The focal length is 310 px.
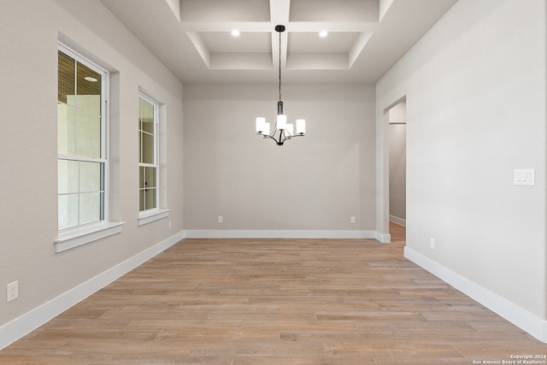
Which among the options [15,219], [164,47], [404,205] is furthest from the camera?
[404,205]

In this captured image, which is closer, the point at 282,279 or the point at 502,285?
the point at 502,285

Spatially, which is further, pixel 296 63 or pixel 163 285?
pixel 296 63

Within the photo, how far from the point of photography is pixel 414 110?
13.7 ft

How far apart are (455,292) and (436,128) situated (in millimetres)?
1791

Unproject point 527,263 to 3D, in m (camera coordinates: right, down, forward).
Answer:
(1.85, 0.59, 2.27)

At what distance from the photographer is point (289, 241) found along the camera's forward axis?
5.55 meters

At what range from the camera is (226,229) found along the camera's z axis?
5.90 meters

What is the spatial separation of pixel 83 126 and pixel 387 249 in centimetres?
444

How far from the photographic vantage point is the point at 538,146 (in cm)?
218

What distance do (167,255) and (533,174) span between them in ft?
14.0

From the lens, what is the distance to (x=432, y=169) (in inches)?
145

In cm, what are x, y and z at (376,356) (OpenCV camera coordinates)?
(64, 108, 194)

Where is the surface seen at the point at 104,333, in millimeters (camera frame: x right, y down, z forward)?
(-1199, 1075, 2211)

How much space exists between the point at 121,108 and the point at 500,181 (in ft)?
12.6

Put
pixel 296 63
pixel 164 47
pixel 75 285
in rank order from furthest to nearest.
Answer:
pixel 296 63 > pixel 164 47 > pixel 75 285

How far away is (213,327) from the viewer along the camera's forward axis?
2.30 metres

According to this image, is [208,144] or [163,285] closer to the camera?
[163,285]

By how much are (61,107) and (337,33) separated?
3509 millimetres

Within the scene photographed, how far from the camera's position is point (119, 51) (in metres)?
3.49

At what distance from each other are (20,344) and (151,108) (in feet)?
11.6

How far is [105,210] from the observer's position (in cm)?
344

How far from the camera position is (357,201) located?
584 cm
